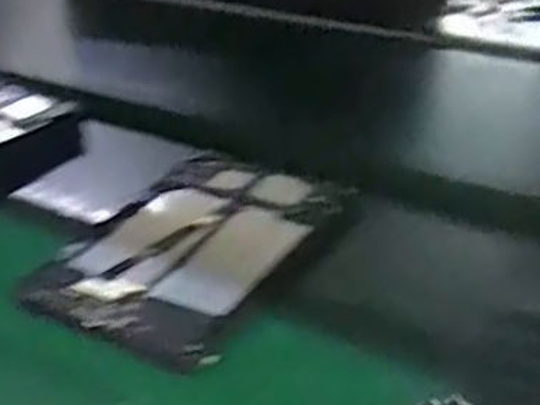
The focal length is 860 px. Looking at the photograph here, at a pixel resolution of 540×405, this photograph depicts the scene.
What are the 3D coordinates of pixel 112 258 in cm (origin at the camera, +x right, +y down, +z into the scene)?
(-11.5, 4.0, 61.6)

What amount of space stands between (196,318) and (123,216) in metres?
0.155

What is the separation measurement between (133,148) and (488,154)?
1.535ft

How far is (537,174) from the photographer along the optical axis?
3.499 ft

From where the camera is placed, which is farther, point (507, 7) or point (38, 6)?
point (38, 6)

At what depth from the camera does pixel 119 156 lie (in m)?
0.823

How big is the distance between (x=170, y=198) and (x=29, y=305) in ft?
0.525

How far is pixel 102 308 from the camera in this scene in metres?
0.560

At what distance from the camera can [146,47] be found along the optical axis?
1.231m

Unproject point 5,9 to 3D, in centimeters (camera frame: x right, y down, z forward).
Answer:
(-40.2, -29.4, 129.2)

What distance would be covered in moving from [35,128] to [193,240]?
257 mm

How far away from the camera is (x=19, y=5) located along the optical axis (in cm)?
130.7

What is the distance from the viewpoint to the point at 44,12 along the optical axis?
4.259 ft

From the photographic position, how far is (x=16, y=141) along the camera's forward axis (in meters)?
0.780

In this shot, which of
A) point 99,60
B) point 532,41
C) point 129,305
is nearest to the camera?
point 129,305

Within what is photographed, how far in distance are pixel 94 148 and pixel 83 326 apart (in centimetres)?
30.7

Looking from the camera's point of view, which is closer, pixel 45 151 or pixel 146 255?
pixel 146 255

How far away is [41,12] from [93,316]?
856 mm

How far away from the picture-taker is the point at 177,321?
0.537 meters

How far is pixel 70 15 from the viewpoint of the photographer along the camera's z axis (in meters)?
1.293

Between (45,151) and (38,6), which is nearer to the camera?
(45,151)

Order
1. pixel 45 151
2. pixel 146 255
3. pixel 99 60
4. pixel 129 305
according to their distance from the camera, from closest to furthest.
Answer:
pixel 129 305 < pixel 146 255 < pixel 45 151 < pixel 99 60

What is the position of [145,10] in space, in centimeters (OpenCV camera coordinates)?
(-18.5, -28.4, 128.0)
